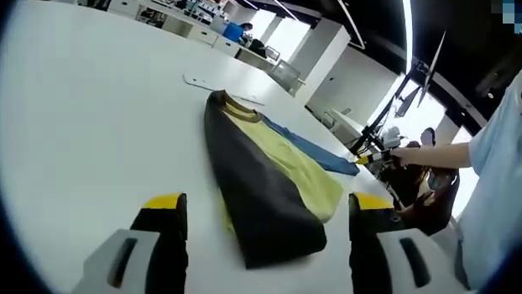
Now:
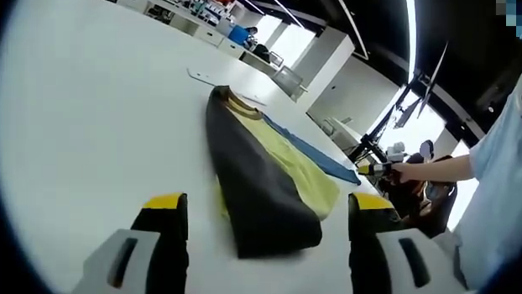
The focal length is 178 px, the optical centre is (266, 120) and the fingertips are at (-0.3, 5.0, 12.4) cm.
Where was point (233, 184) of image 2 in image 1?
[235, 193]
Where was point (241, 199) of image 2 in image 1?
[243, 208]
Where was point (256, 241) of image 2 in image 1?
[259, 248]
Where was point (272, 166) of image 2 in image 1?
[273, 172]
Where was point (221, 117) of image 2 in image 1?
[220, 123]
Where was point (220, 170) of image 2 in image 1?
[221, 180]
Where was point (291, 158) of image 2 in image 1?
[292, 160]
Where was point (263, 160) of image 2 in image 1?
[264, 167]
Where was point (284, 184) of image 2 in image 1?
[286, 190]
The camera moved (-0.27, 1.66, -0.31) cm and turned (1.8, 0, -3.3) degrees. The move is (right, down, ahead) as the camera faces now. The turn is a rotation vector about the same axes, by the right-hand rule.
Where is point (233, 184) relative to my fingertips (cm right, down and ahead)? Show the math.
In image 1: (235, 193)
Lens distortion: too large to triangulate
Depth ≈ 18.7 cm
Right of the camera ≈ -3.6 cm
Down from the camera ≈ 7.1 cm
Offset = (right, down, depth) − fingertips = (-3.6, 7.1, 18.7) − (-0.3, 5.0, 12.4) = (-3.3, 2.1, 6.3) cm
Between the fingers? no
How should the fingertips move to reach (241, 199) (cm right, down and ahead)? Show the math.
In image 1: (243, 208)
Lens distortion: too large to triangulate
Depth ≈ 17.2 cm
Right of the camera ≈ -2.6 cm
Down from the camera ≈ 8.3 cm
Offset = (right, down, depth) − fingertips = (-2.6, 8.3, 17.2) − (-0.3, 5.0, 12.4) = (-2.3, 3.3, 4.8) cm
Between the fingers? no
